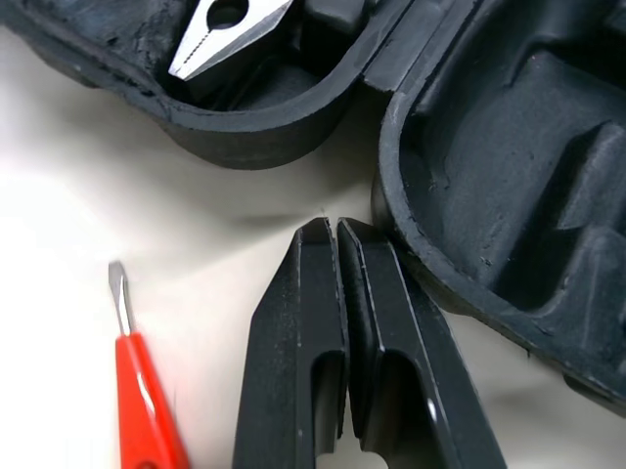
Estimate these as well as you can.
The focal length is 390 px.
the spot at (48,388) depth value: 0.09 meters
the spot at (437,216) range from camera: 0.09 meters
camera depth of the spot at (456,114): 0.10 meters
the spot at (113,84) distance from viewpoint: 0.08 meters
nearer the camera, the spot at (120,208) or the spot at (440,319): The spot at (440,319)
